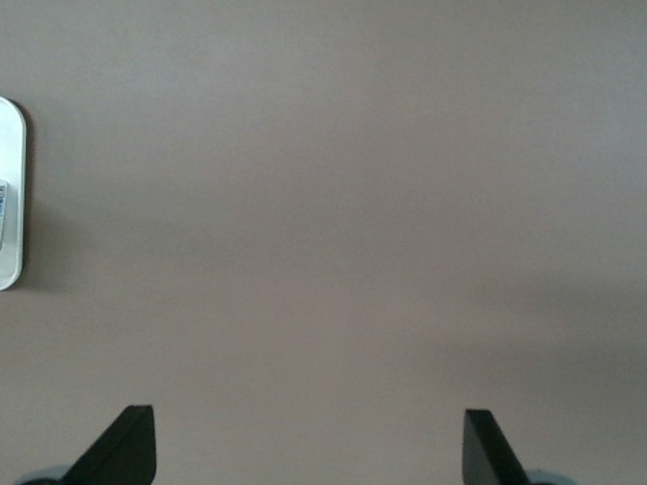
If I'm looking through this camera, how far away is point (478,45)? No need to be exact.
Around 0.52 m.
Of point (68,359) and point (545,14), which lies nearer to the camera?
It looks like point (545,14) is nearer.
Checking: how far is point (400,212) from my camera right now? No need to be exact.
Roughly 0.56 m from the viewpoint.
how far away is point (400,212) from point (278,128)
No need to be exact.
0.16 m
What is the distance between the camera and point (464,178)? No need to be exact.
Estimated at 0.54 m.
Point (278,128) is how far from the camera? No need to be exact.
Somewhere near 0.56 m.
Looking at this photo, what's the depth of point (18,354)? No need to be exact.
I'd estimate 0.64 m.
